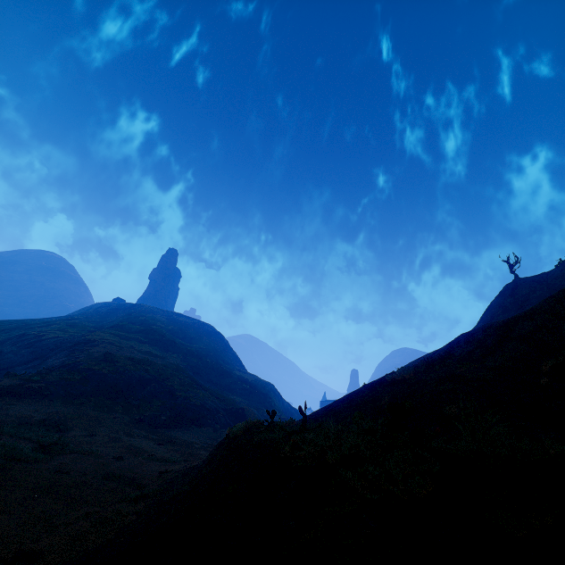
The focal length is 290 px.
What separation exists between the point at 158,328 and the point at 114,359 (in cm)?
2922

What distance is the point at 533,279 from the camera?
2969cm

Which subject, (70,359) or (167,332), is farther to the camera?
(167,332)

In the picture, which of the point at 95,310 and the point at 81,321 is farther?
the point at 95,310

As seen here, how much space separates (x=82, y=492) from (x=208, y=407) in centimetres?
2707

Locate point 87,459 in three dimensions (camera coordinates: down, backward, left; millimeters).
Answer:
(7263, -11698, 8010)

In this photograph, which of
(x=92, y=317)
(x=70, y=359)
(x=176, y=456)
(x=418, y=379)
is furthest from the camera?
(x=92, y=317)

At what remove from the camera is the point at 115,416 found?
22.6m

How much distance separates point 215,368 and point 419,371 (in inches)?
2184

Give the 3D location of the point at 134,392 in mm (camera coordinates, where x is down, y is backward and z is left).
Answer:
(10991, -28515, 14865)

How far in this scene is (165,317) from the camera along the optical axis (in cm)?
7645

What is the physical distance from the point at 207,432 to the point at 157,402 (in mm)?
5832

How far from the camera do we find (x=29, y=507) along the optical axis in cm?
655

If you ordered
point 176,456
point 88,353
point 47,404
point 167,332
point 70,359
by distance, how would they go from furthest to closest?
point 167,332
point 88,353
point 70,359
point 47,404
point 176,456

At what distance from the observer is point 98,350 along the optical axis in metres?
37.2

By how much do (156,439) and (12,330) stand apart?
50.7m

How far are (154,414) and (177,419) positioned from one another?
9.30 feet

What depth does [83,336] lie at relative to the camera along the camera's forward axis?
4318 centimetres

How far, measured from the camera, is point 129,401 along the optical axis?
86.0ft

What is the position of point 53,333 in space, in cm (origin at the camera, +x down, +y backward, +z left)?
(872, -4877, 3935)

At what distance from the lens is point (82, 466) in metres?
10.6

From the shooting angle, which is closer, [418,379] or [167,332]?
[418,379]

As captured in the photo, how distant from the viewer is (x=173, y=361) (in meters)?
49.5
